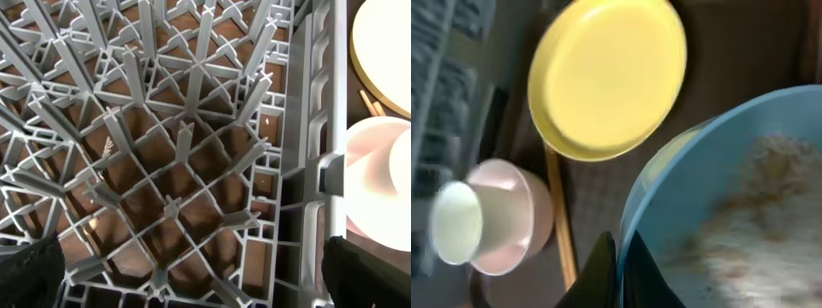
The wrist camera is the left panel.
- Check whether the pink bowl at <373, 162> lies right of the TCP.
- Yes
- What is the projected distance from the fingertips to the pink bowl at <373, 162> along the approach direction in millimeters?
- 129 millimetres
